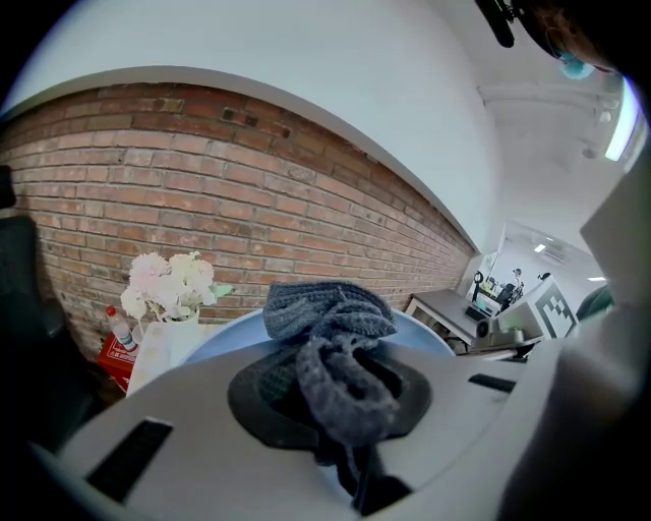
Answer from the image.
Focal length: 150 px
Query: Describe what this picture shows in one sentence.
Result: A wide-angle view from a gripper shows a grey knitted item in front of it, with pale flowers to the left, a brick wall behind and a bright white room to the right.
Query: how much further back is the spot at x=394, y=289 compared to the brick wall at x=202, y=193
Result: 70.2 centimeters
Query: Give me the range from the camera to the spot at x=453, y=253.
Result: 149.2 centimeters
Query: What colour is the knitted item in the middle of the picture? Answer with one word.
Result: Grey
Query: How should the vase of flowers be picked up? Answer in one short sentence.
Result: Hold it gently by the vase and keep it upright so the petals aren't crushed.
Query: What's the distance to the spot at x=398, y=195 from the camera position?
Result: 76.0 centimeters
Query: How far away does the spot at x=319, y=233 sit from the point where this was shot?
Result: 63.5 centimeters
